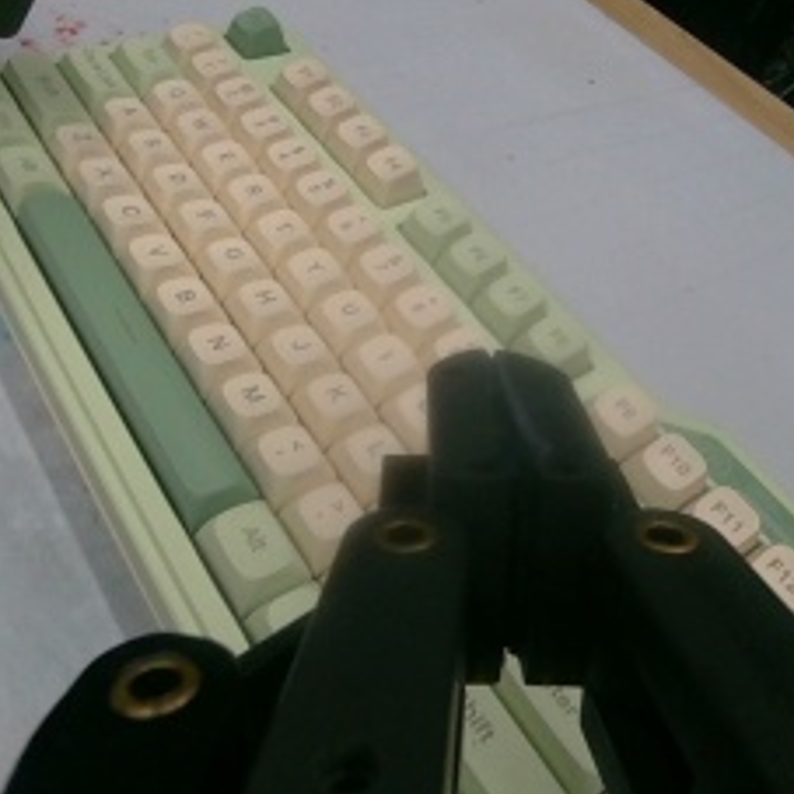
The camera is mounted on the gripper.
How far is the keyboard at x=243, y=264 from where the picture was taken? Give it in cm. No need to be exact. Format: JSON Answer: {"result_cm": 22}
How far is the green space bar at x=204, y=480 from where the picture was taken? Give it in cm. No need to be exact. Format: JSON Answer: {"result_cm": 17}
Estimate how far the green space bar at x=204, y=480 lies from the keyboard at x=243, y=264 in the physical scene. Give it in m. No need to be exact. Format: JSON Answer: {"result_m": 0.07}
